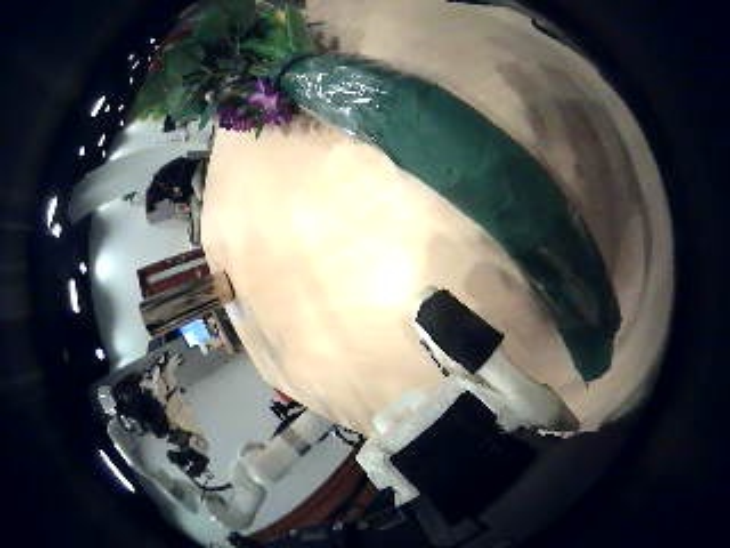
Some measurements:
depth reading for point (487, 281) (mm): 86
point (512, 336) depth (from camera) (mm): 80
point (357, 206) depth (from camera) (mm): 121
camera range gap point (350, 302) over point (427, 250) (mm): 55
